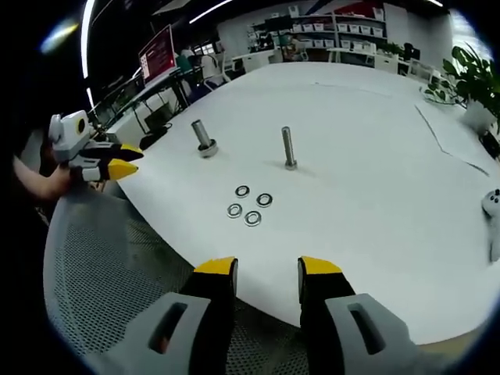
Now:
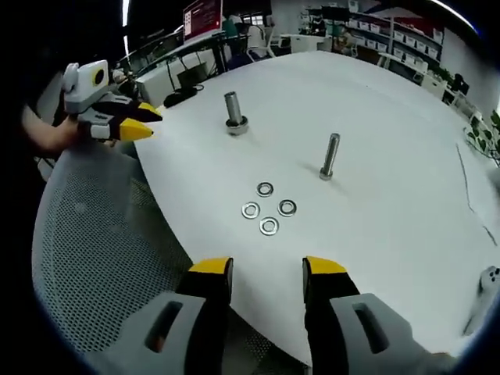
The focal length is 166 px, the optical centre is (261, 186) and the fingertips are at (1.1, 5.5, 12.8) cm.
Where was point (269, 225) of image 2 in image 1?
[252, 218]
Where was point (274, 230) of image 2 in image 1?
[257, 220]
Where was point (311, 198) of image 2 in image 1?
[285, 189]
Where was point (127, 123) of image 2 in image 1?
[114, 163]
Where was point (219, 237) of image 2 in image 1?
[213, 239]
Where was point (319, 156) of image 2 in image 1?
[282, 153]
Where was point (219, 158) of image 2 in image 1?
[198, 178]
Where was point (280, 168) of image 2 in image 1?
[251, 171]
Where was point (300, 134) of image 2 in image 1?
[263, 140]
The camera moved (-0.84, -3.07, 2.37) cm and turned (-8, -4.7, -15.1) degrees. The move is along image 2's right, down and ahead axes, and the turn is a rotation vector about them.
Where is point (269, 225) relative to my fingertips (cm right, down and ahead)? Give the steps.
Same point in image 1: (252, 218)
Lens distortion: small
Without the rotation = (252, 218) rotated by (8, 4.7, 15.1) degrees = (261, 193)
Disparity in y = 193 - 225 = -32 px
Pixels from centre = 193 - 186 = 7 px
Depth = (focal length * move down - pixels from centre * move ahead) / disparity = (166 * (-3.07) - 7 * 2.37) / (-32) = (-509.62 - 16.59) / (-32) = -526.21 / (-32) = 16.4 cm
Right of the camera = (x - centre x) * depth / focal length = (269 - 261) * 16.4 / 166 = 0.8 cm
Down from the camera = (y - centre y) * depth / focal length = (225 - 186) * 16.4 / 166 = 3.9 cm
From the fingertips = (right, down, depth) - fingertips = (0.8, 3.9, 16.4) - (1.1, 5.5, 12.8) = (-0.3, -1.6, 3.6) cm
Would the fingertips close on that exact spot? no
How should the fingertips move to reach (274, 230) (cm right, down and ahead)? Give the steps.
Same point in image 1: (257, 220)
Lens distortion: small
Without the rotation = (257, 220) rotated by (8, 4.7, 15.1) degrees = (265, 196)
Disparity in y = 196 - 230 = -34 px
Pixels from centre = 196 - 186 = 10 px
Depth = (focal length * move down - pixels from centre * move ahead) / disparity = (166 * (-3.07) - 10 * 2.37) / (-34) = (-509.62 - 23.7) / (-34) = -533.32 / (-34) = 15.7 cm
Right of the camera = (x - centre x) * depth / focal length = (274 - 261) * 15.7 / 166 = 1.2 cm
Down from the camera = (y - centre y) * depth / focal length = (230 - 186) * 15.7 / 166 = 4.2 cm
From the fingertips = (right, down, depth) - fingertips = (1.2, 4.2, 15.7) - (1.1, 5.5, 12.8) = (0.1, -1.3, 2.9) cm
Would the fingertips close on that exact spot? no
